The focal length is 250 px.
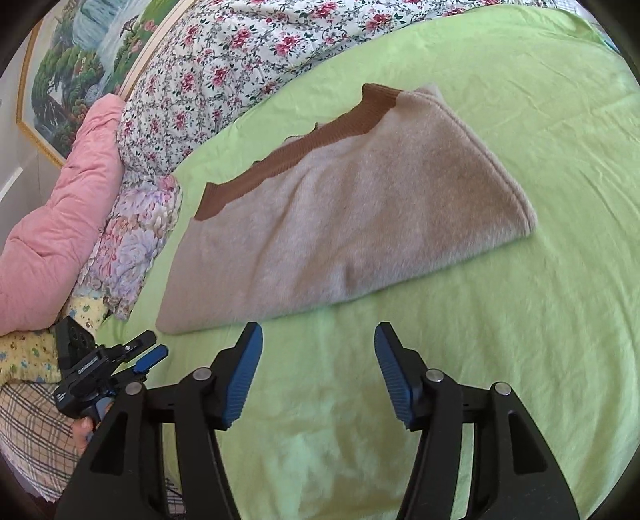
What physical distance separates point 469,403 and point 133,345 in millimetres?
303

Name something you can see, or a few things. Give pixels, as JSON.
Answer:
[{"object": "pink quilt", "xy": [60, 208]}]

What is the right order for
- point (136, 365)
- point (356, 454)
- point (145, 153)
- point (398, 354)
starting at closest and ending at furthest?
point (398, 354) → point (356, 454) → point (136, 365) → point (145, 153)

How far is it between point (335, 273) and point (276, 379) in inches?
3.89

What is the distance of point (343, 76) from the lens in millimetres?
369

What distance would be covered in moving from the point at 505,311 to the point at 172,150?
810 millimetres

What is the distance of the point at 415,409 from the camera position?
0.063 metres

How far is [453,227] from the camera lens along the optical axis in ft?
0.423

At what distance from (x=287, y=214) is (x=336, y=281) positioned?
0.098 meters

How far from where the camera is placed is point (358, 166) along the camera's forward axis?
20.8cm

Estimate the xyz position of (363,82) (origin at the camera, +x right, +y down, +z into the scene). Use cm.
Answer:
(8.4, -32.5, 35.1)

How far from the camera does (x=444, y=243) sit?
0.129 meters

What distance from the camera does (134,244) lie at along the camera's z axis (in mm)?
570

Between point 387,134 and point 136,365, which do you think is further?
point 136,365

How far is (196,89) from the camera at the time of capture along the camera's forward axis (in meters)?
0.439

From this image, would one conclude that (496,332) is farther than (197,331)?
No

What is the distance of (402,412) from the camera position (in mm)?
70

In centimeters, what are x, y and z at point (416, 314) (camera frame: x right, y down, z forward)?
(5.9, 3.1, 13.4)
